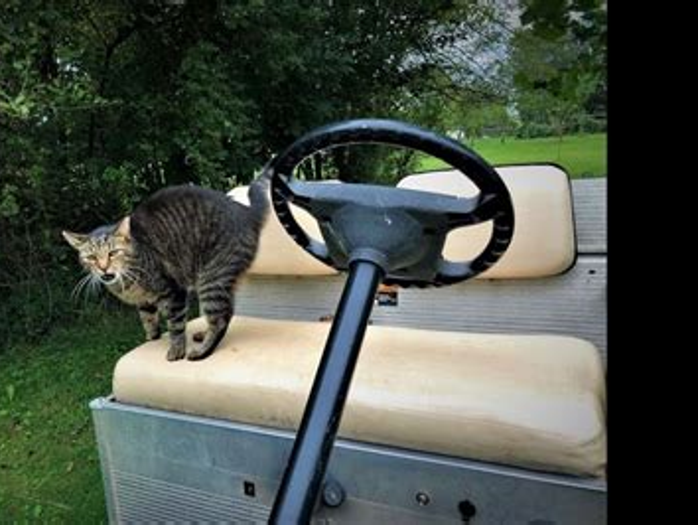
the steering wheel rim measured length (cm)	31.8
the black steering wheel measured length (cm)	31.1
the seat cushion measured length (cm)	82.2
